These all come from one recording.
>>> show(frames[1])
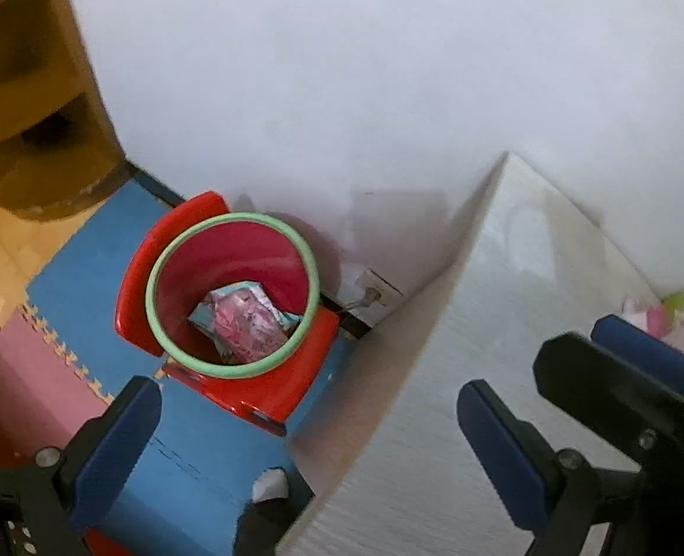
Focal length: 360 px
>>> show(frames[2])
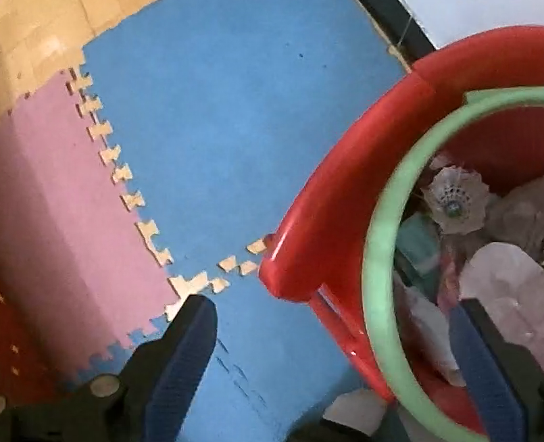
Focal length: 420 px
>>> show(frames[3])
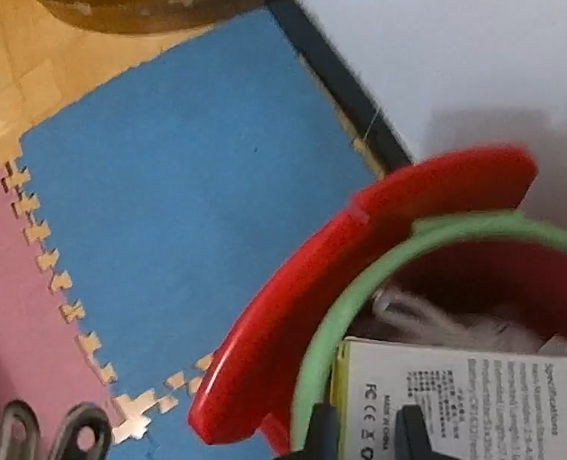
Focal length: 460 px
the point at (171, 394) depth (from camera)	68.9 cm
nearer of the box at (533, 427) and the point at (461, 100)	the box at (533, 427)
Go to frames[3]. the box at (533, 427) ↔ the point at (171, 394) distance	66.4 cm
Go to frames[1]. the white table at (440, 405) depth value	21.3 cm
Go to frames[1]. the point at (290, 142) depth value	50.7 cm
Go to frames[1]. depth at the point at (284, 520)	66.9 cm
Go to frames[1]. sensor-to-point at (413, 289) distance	65.4 cm
